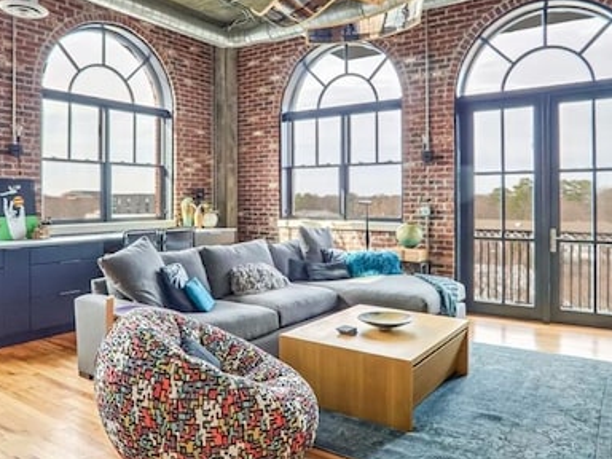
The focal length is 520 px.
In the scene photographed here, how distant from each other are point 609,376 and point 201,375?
3.00 m

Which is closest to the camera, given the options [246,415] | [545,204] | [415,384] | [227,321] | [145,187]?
[246,415]

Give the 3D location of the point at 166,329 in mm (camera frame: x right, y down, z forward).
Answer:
(-649, 458, 2449)

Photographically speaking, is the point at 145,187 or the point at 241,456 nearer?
the point at 241,456

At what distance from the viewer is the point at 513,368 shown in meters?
3.84

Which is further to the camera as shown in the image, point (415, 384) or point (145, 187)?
point (145, 187)

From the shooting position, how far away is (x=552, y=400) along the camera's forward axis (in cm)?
328

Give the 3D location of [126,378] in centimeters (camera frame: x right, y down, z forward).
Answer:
(-73, 60, 215)

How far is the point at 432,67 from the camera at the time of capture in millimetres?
5751

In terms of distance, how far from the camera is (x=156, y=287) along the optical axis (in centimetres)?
370

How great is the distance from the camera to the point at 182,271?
3878mm

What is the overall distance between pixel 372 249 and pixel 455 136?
1600 mm

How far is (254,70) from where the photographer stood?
7073 millimetres

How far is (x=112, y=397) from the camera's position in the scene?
7.21 feet

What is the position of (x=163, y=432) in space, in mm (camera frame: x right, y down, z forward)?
(-566, 799, 2113)

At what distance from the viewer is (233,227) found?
24.0 ft

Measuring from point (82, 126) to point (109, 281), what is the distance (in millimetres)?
2756

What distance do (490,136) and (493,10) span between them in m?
1.30

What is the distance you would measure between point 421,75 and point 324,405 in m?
4.04

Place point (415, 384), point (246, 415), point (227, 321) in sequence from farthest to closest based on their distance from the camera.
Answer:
point (227, 321)
point (415, 384)
point (246, 415)

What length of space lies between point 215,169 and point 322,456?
520cm

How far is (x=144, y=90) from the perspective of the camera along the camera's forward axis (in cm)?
640
